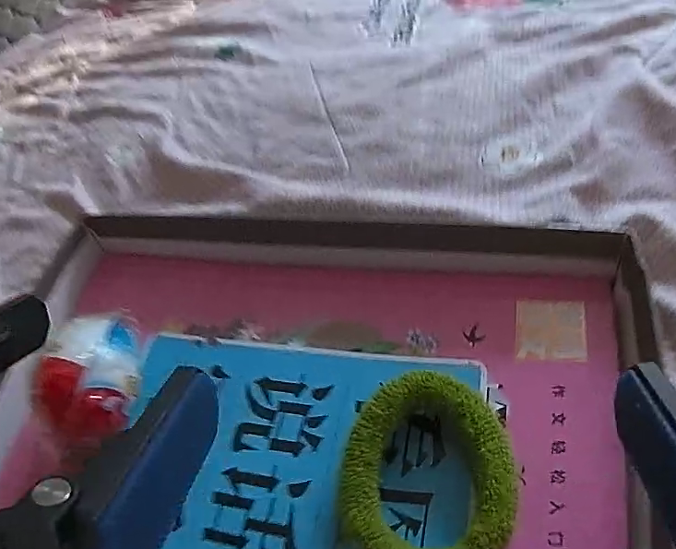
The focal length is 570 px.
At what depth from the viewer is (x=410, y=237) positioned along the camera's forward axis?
0.269 meters

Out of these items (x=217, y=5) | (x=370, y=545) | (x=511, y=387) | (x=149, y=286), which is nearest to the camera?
(x=370, y=545)

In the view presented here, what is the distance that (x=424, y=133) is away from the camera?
33.9 cm

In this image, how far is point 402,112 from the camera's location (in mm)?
357

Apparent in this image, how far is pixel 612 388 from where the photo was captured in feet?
0.701

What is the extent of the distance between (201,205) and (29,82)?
361 mm

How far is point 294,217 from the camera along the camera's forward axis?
28.3 cm

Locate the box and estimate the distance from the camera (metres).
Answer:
[638,302], 0.216 metres

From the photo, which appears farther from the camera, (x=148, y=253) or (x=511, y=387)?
(x=148, y=253)

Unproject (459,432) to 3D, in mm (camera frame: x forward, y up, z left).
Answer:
(204, -60, -44)

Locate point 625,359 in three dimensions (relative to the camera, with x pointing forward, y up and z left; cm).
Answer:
(21.7, -3.9, -12.0)

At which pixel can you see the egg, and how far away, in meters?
(89, 385), 0.222 meters

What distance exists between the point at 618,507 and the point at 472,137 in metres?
0.229

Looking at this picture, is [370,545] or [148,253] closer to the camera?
[370,545]

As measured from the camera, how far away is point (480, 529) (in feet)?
0.573

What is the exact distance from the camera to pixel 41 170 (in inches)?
16.28

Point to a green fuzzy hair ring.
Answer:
(426,486)

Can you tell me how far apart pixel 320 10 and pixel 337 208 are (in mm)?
299

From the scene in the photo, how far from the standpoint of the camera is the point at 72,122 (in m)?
0.449

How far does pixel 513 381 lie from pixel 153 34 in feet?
1.655
